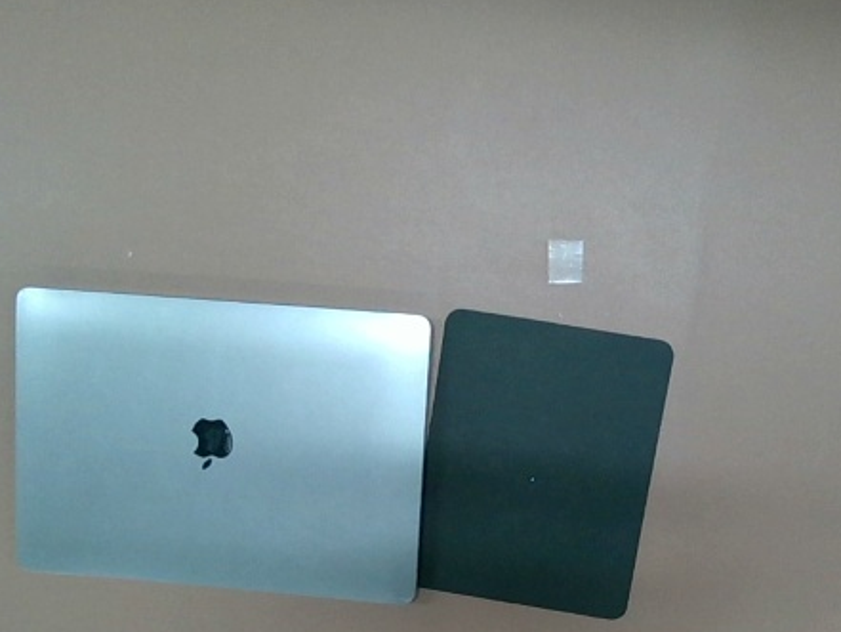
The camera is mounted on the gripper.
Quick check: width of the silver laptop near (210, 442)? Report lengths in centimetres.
20.8 cm
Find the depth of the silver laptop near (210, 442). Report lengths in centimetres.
53.5 cm
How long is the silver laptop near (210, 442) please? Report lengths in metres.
0.303 m
